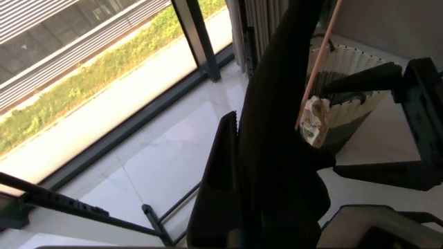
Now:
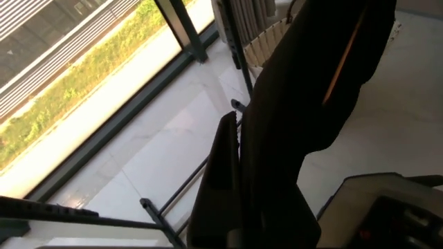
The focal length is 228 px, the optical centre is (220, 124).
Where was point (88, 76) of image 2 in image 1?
[95, 78]
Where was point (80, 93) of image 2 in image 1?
[85, 94]
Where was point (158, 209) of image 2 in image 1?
[159, 217]
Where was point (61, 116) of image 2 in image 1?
[63, 114]
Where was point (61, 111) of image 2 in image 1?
[64, 109]
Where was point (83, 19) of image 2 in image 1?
[99, 23]
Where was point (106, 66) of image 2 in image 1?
[114, 70]
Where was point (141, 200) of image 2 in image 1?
[143, 206]
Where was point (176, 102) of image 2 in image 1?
[186, 116]
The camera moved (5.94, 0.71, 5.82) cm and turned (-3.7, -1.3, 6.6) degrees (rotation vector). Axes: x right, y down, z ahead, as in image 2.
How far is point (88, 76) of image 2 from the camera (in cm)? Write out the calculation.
In image 1: (95, 78)
Lens distortion: small
With the camera's turn undone = (95, 78) rotated by (3.7, 1.3, -6.6) degrees = (95, 78)
Parallax in x = 95 - 88 = 7 px, too small to triangulate
Depth ≈ 275.2 cm
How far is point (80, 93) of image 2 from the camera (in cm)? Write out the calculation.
In image 1: (85, 94)
Lens distortion: small
With the camera's turn undone = (85, 94) rotated by (3.7, 1.3, -6.6) degrees = (87, 95)
Parallax in x = 87 - 80 = 7 px, too small to triangulate
Depth ≈ 273.1 cm
